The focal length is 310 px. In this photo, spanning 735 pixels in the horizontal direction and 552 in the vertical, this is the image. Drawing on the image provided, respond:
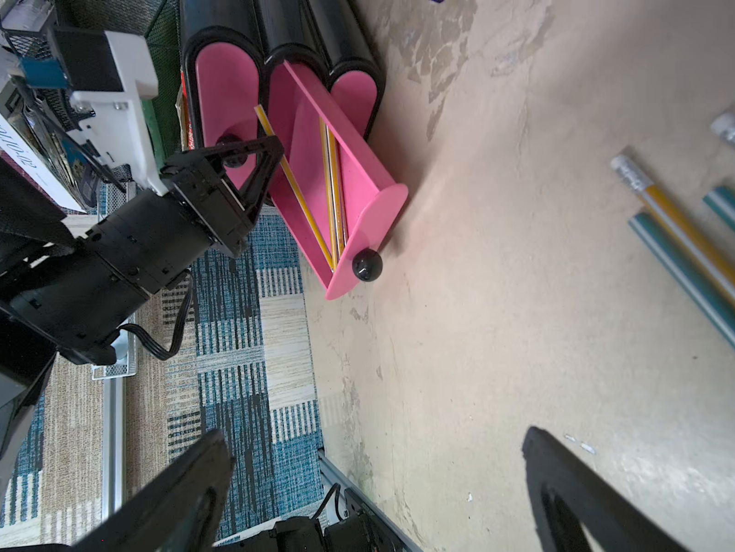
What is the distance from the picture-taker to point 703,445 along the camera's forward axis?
0.405ft

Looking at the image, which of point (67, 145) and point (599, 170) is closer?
point (599, 170)

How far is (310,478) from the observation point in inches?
29.72

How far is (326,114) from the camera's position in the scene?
0.866 feet

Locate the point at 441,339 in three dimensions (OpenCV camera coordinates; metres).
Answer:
(0.067, 0.053, 0.278)

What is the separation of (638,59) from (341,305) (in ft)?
1.455

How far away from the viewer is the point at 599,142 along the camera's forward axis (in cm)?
14.9

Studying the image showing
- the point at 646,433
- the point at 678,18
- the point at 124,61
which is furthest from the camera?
the point at 124,61

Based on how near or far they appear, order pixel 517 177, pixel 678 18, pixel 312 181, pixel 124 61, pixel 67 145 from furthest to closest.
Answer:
pixel 67 145, pixel 312 181, pixel 124 61, pixel 517 177, pixel 678 18

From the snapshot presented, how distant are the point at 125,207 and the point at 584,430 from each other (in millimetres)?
327

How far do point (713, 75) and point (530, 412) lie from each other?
17.6 cm

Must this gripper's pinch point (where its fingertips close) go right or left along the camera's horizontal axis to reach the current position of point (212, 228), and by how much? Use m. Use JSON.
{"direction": "left", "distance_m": 0.121}

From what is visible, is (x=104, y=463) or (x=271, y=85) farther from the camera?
(x=104, y=463)

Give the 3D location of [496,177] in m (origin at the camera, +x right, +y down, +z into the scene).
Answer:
(0.087, -0.062, 0.207)

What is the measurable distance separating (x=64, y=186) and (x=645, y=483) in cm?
74.8

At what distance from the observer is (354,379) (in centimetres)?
49.3

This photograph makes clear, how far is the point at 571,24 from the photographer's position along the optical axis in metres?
0.156

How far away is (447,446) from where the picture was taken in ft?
0.932

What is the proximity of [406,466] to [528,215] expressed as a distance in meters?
0.297

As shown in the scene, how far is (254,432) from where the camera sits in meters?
0.732

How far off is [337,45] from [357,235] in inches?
7.51

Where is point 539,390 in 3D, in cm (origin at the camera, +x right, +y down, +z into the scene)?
(10.8, 6.7, 19.1)

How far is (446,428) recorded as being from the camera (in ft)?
0.924

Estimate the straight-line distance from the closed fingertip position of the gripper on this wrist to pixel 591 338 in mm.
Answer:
133

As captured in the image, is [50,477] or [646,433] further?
[50,477]

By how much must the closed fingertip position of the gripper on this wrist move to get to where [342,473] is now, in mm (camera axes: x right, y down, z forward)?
(-50, 299, 497)

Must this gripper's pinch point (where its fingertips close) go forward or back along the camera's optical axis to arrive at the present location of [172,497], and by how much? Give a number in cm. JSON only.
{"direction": "back", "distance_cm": 2.3}
